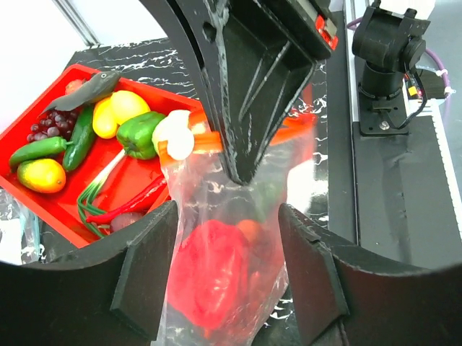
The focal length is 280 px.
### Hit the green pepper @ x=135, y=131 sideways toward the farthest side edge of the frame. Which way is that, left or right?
right

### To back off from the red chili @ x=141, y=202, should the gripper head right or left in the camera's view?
right

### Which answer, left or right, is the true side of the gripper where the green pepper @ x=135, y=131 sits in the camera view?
left

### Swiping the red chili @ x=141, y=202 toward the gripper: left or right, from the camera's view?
right

